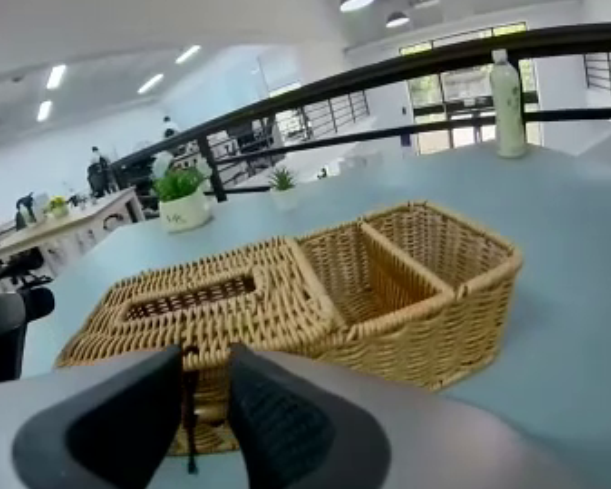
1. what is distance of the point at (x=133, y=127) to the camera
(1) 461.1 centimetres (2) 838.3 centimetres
(1)
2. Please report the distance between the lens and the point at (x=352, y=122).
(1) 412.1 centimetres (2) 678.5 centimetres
(2)
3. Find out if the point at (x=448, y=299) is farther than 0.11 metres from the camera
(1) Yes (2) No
(1)
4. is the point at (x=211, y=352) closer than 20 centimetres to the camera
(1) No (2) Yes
(2)
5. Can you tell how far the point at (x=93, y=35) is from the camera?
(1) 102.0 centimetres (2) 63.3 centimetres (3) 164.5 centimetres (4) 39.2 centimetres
(3)
